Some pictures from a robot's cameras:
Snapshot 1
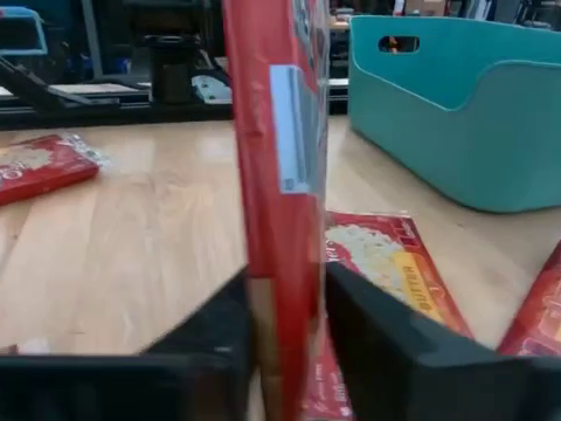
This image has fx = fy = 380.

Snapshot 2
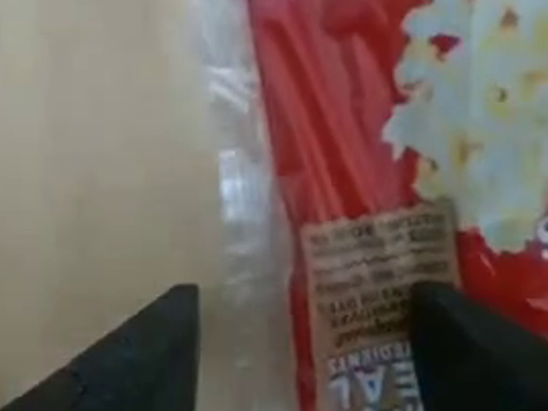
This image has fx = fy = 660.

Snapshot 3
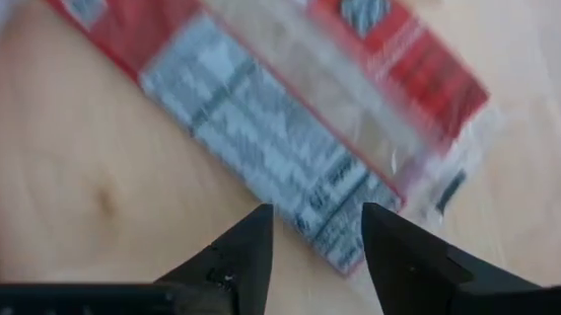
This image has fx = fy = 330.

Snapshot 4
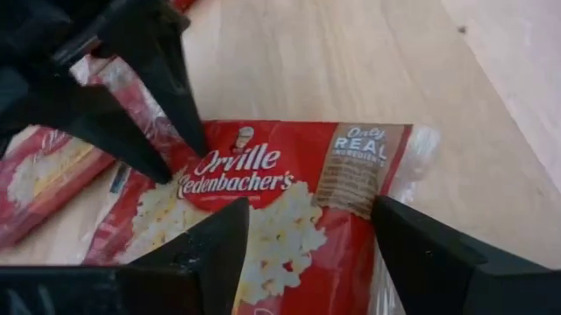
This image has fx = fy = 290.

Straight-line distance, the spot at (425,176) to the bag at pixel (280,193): 0.060 m.
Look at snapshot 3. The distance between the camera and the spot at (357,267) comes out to 0.132 m.
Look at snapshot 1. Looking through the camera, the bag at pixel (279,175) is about 0.072 m away.
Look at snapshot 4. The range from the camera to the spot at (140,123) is 0.196 m.
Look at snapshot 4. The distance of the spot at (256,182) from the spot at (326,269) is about 0.050 m.
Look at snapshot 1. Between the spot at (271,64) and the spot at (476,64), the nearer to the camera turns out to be the spot at (271,64).
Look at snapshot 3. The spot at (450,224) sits 0.140 m from the camera.
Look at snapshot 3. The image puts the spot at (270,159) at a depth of 0.122 m.
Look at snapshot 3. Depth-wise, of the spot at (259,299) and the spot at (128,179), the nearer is the spot at (259,299).
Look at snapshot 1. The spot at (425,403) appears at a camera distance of 0.056 m.
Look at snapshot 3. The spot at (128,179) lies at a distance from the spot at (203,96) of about 0.045 m.
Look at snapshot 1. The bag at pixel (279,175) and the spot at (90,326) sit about 0.167 m from each other.
